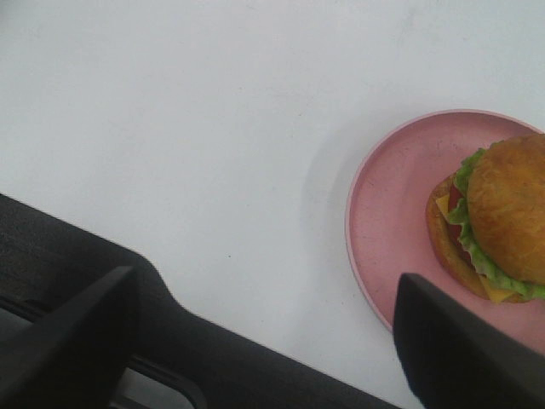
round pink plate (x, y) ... column 396, row 205
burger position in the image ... column 498, row 217
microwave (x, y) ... No microwave visible
